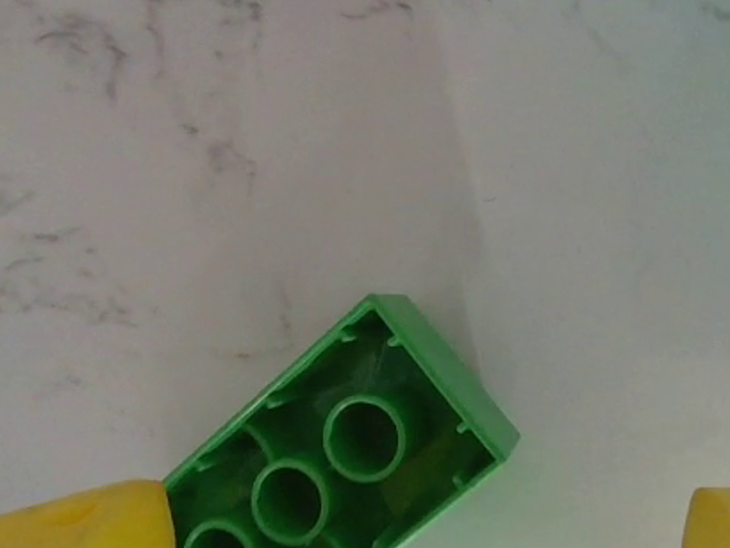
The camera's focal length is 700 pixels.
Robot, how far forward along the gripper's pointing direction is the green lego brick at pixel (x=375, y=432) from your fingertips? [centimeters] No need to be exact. 2
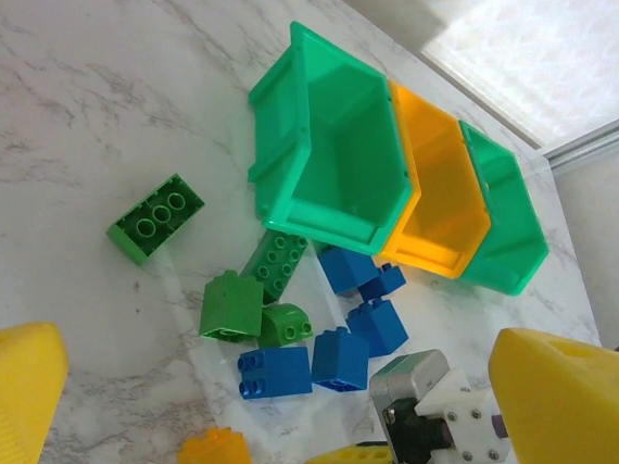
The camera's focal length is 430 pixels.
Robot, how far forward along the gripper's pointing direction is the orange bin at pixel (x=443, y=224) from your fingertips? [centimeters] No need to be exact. 33
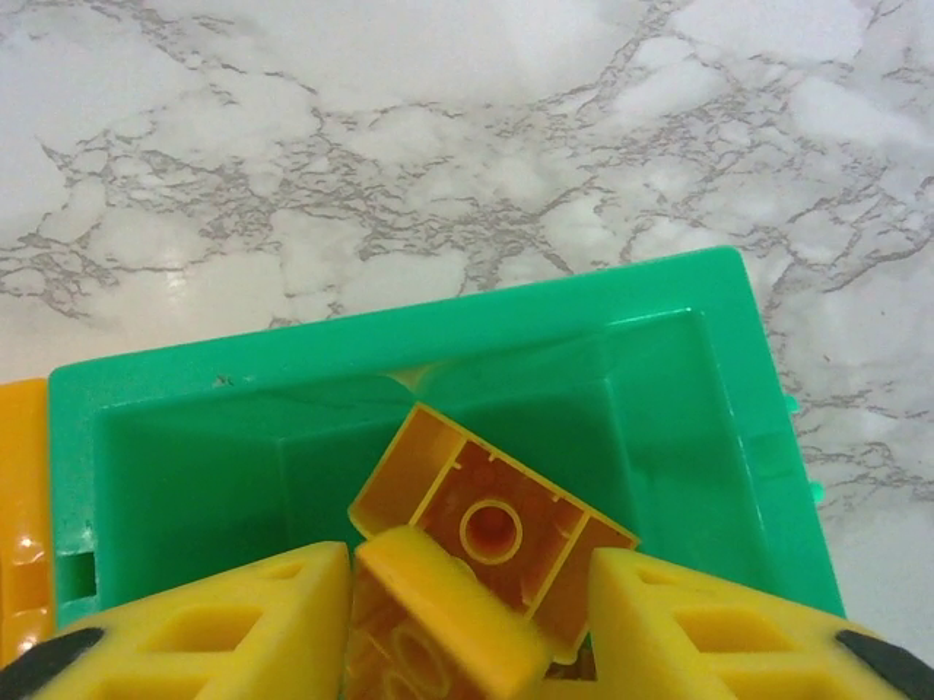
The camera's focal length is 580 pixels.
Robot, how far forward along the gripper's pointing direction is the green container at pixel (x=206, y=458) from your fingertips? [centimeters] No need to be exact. 3
